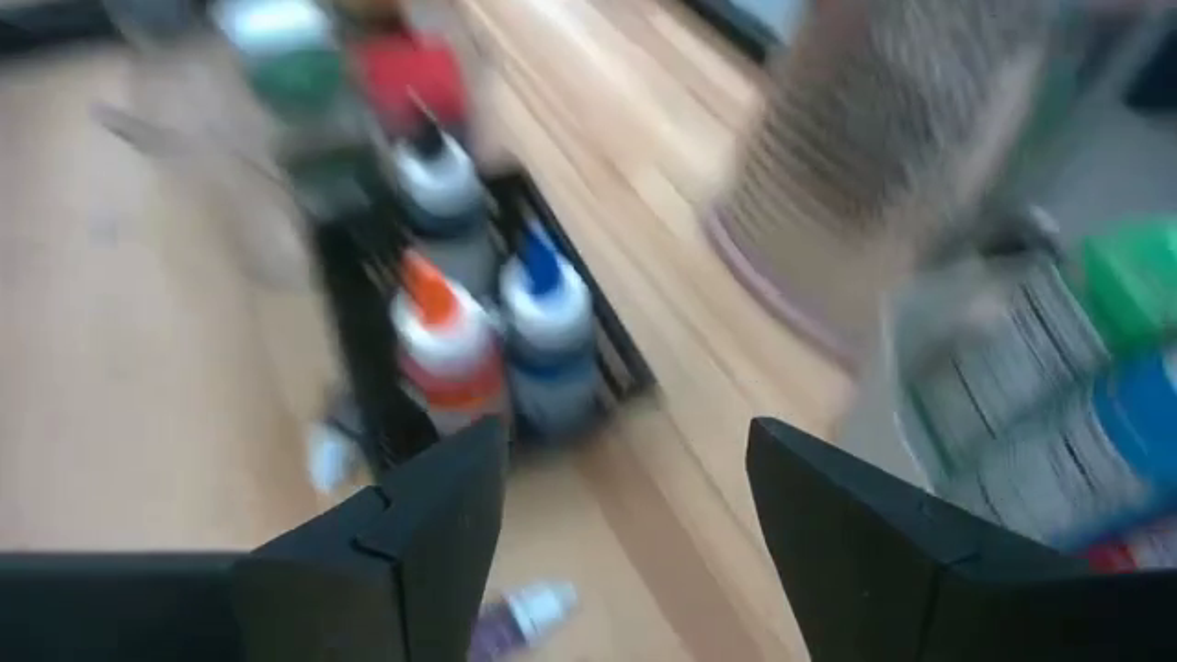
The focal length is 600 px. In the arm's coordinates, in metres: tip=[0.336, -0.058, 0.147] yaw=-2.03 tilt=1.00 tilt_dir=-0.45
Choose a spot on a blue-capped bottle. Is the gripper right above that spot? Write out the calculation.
Blue-capped bottle: at (554, 374)
Going straight down, the gripper lands at: (618, 620)
Error right in the picture ≈ -0.023 m
Error up in the picture ≈ 0.070 m
Picture right, in the arm's axes = (cos(yaw), sin(yaw)) = (cos(-2.03), sin(-2.03)) = (-0.443, -0.896)
Picture up, in the arm's axes = (-sin(yaw), cos(yaw)) = (0.896, -0.443)
Move = error right × picture right + error up × picture up = -0.023 × (-0.443, -0.896) + 0.070 × (0.896, -0.443) = (0.073, -0.010) m
New position = tip + move = (0.336, -0.058) + (0.073, -0.010) = (0.409, -0.068) m
Length of the move = √(0.073² + (-0.010)²) = 0.074 m
Lined up (within 0.02 m)? 0.074 ≥ 0.02, so no
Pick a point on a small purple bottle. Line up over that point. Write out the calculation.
Small purple bottle: at (525, 615)
Going straight down, the gripper lands at: (618, 620)
Error right in the picture ≈ -0.036 m
Error up in the picture ≈ -0.001 m
Picture right, in the arm's axes = (cos(yaw), sin(yaw)) = (cos(-2.03), sin(-2.03)) = (-0.443, -0.896)
Picture up, in the arm's axes = (-sin(yaw), cos(yaw)) = (0.896, -0.443)
Move = error right × picture right + error up × picture up = -0.036 × (-0.443, -0.896) + (-0.001) × (0.896, -0.443) = (0.015, 0.033) m
New position = tip + move = (0.336, -0.058) + (0.015, 0.033) = (0.351, -0.025) m
Length of the move = √(0.015² + 0.033²) = 0.036 m
Lined up before moving (within 0.02 m)? 0.036 ≥ 0.02, so no
